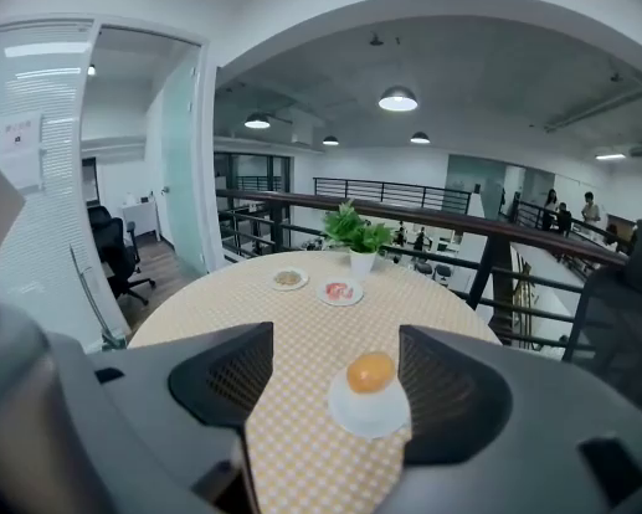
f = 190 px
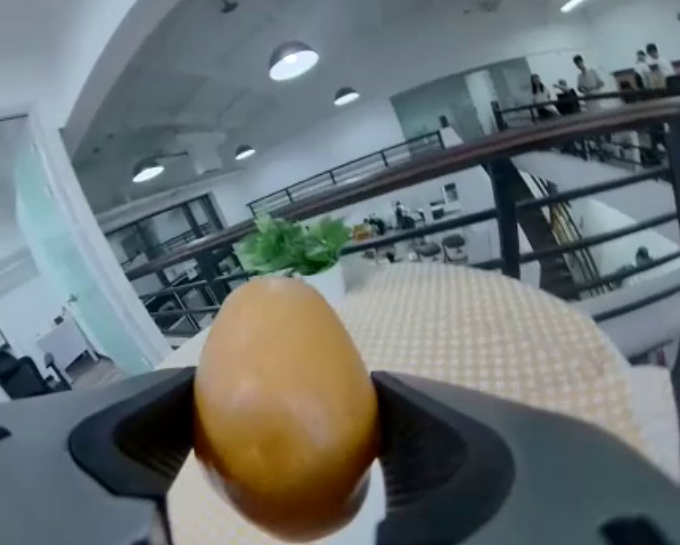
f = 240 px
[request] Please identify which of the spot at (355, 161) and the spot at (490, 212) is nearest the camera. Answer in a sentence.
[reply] Between the spot at (355, 161) and the spot at (490, 212), the lens is nearest to the spot at (490, 212).
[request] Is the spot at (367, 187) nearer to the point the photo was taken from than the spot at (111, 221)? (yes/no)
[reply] yes
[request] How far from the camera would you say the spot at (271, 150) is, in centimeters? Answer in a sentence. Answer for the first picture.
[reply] The spot at (271, 150) appears at a camera distance of 524.2 centimeters.
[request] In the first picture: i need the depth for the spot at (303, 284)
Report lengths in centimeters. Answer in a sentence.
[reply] The estimated depth of the spot at (303, 284) from the camera is 64.5 centimeters.
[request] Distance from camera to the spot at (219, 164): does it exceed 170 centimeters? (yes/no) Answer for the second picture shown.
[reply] yes
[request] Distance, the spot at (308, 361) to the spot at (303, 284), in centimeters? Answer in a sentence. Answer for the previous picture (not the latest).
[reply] The direct distance between the spot at (308, 361) and the spot at (303, 284) works out to 29.3 centimeters.
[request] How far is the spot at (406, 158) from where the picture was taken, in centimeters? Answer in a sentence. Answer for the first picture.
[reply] Judging by eye, the spot at (406, 158) is 535.4 centimeters from the camera.
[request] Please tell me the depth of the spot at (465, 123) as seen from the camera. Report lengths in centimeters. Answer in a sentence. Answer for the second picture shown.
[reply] The spot at (465, 123) has a depth from the camera of 521.7 centimeters.
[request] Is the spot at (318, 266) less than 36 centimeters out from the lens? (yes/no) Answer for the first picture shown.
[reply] no
